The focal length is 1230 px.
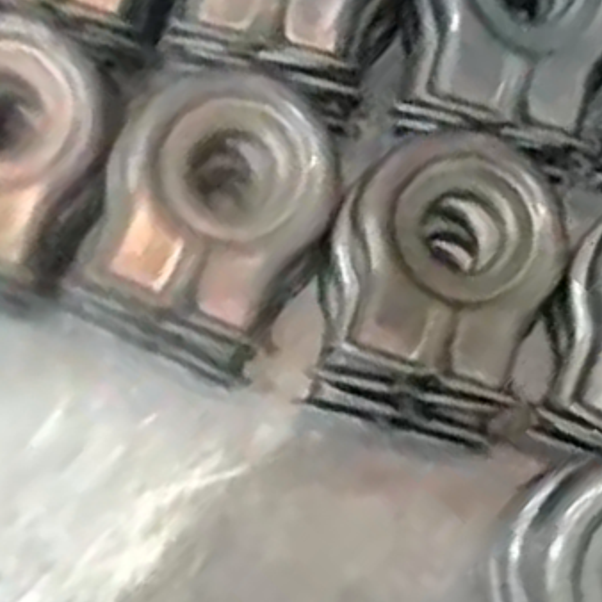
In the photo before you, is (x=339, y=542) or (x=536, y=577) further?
(x=339, y=542)

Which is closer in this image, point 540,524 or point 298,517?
point 540,524

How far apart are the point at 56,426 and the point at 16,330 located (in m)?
0.054

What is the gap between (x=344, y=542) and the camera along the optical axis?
0.618 meters

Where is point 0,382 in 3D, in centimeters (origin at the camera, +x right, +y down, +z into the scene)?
(-15.0, 4.0, 63.5)

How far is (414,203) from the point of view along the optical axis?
567 mm

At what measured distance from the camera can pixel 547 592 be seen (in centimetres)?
51.5

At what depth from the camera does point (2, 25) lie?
0.586 metres

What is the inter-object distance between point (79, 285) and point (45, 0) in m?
0.138

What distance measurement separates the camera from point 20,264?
0.577m

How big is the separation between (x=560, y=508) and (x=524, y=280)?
0.107 metres

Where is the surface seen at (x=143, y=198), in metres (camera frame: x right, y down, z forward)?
(-0.071, -0.047, 0.567)

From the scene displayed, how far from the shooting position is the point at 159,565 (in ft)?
2.005

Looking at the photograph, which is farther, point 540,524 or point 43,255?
point 43,255

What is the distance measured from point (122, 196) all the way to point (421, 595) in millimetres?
243

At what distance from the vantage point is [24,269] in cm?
58.1

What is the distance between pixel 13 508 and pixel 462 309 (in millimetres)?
244

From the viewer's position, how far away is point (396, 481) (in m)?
0.617

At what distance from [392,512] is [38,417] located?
0.182 meters

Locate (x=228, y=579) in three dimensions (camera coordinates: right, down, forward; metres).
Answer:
(-0.035, 0.137, 0.617)

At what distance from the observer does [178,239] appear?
1.854 ft
